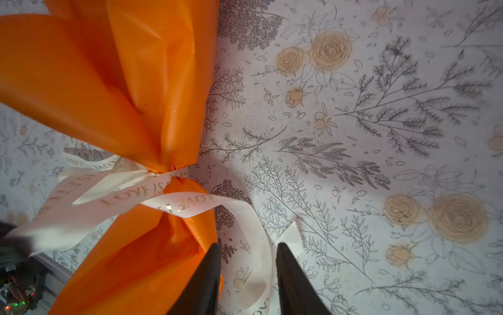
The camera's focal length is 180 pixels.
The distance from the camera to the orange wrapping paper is 166 mm.
